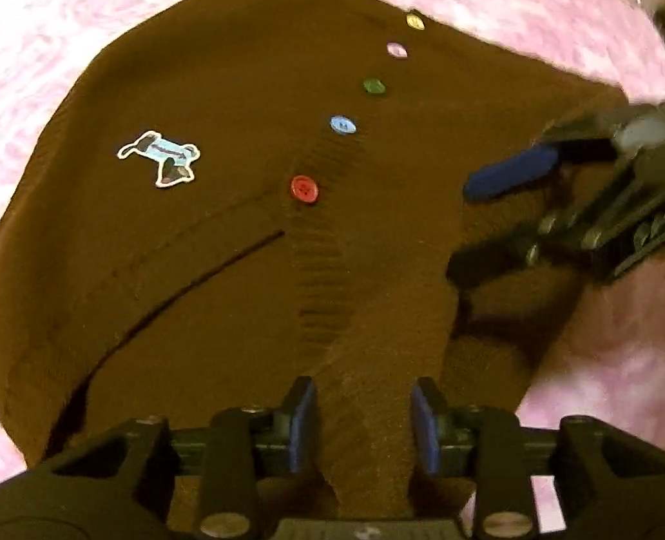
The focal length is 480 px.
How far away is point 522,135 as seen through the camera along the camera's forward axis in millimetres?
335

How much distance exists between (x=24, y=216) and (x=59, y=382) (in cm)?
10.1

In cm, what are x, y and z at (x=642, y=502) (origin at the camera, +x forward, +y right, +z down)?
(5.6, 4.8, 3.7)

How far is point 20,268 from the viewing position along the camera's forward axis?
0.21 m

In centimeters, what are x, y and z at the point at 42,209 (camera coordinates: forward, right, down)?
(23.6, -16.8, -3.5)

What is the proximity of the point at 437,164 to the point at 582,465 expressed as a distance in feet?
0.85

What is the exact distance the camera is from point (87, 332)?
0.21m

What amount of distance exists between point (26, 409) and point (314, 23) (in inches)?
14.47

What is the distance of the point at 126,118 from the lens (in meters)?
0.29

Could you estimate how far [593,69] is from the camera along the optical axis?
453 mm

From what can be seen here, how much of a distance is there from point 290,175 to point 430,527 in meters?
0.24

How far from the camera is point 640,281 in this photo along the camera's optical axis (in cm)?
28.8

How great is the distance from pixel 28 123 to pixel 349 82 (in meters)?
0.24

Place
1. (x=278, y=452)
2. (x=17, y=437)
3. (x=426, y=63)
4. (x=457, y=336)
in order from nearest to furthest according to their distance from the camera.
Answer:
(x=278, y=452)
(x=17, y=437)
(x=457, y=336)
(x=426, y=63)

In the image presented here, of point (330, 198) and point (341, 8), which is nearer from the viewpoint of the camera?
point (330, 198)

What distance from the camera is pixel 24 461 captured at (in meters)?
0.17

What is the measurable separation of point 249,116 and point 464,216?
0.511 ft

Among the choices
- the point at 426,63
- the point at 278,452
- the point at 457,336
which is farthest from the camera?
the point at 426,63

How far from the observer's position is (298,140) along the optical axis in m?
0.30

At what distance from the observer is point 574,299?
26.4 cm

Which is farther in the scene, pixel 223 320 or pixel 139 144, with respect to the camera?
pixel 139 144

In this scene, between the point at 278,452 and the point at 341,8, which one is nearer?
the point at 278,452

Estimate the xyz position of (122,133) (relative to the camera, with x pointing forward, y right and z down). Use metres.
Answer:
(0.282, -0.138, -0.089)
